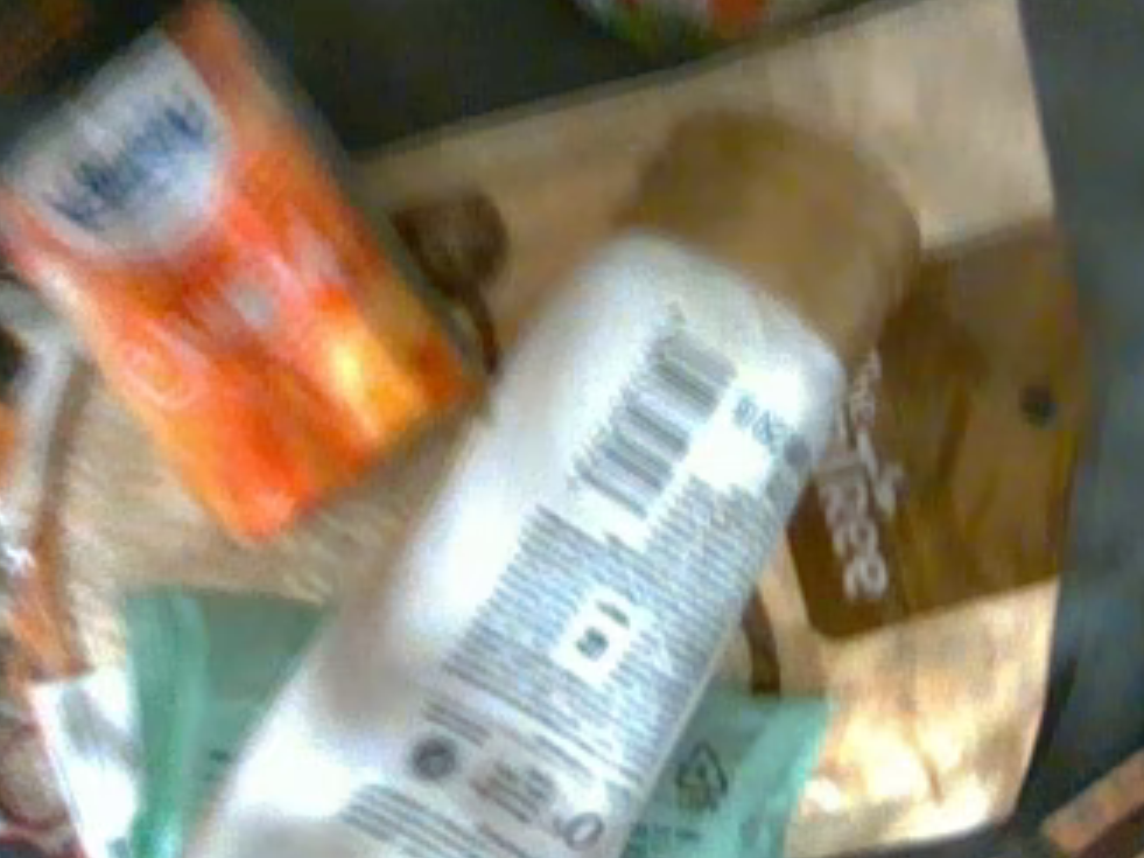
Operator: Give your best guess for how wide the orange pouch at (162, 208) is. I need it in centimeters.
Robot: 5.0 centimeters
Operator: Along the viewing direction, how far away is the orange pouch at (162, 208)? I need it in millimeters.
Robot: 183 millimeters
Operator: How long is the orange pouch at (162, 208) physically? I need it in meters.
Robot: 0.077 meters
